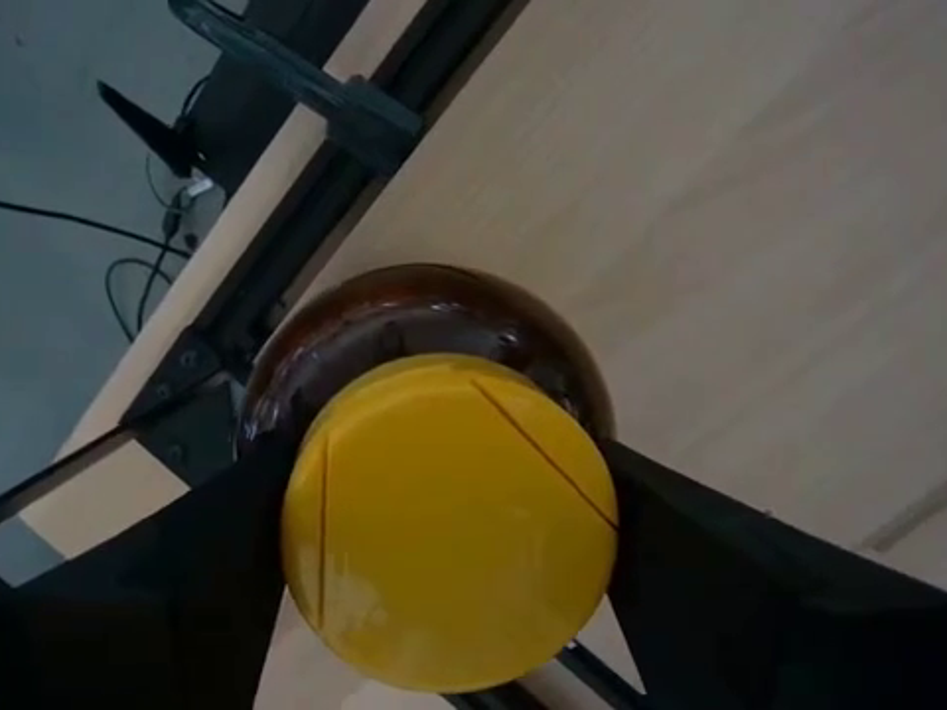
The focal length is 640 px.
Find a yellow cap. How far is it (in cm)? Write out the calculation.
Pixel: (452, 499)
Edges: (325, 408), (564, 646)
Apparent span = sqrt((564 - 325)^2 + (646 - 408)^2) = 337 px
Actual span ≈ 4.5 cm
Depth = focal length * actual span / apparent span = 640 * 4.5 / 337 = 8.5 cm
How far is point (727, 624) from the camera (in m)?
0.069
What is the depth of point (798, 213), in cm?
18.7
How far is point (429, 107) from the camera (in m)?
0.224
